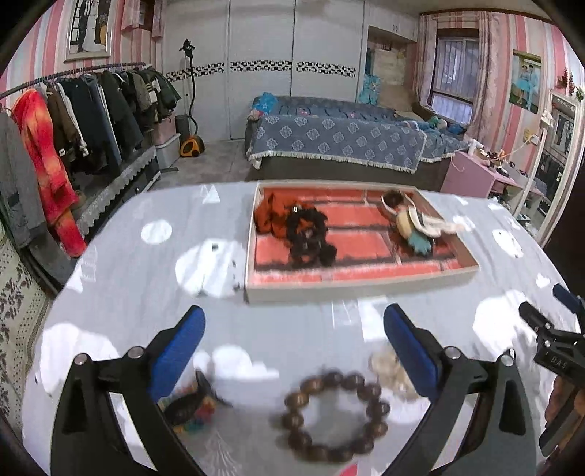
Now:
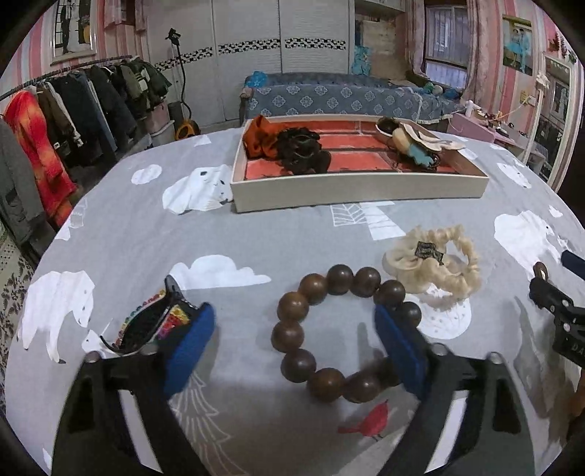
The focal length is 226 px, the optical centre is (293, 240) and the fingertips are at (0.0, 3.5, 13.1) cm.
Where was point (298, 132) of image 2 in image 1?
[307, 216]
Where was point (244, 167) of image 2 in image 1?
[254, 246]
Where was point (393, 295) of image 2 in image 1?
[372, 395]
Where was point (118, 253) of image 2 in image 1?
[138, 326]
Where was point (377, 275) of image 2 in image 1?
[361, 380]
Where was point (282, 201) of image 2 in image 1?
[289, 299]
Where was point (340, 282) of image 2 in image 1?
[333, 383]
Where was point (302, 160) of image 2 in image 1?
[310, 253]
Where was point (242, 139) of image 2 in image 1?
[253, 214]
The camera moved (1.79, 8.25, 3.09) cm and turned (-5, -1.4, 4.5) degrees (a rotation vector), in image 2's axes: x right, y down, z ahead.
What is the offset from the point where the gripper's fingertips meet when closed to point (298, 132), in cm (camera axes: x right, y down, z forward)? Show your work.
Match in image 1: (307, 216)
Lens distortion: too large to triangulate
Depth by eye ≈ 29.4 cm
Right of the camera ≈ 0.7 cm
Down from the camera ≈ -15.2 cm
Offset = (right, down, depth) - fingertips = (0.7, -15.2, 29.4) - (0.0, 3.5, 13.1) = (0.7, -18.7, 16.3) cm
Between the fingers? no
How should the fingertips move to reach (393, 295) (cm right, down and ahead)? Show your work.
Match in image 1: (372, 395)
Lens distortion: too large to triangulate
Depth by eye ≈ 13.6 cm
Right of the camera ≈ 6.7 cm
Down from the camera ≈ 3.7 cm
Offset = (right, down, depth) - fingertips = (6.7, 3.7, 13.6) - (0.0, 3.5, 13.1) = (6.7, 0.2, 0.5) cm
Between the fingers? no
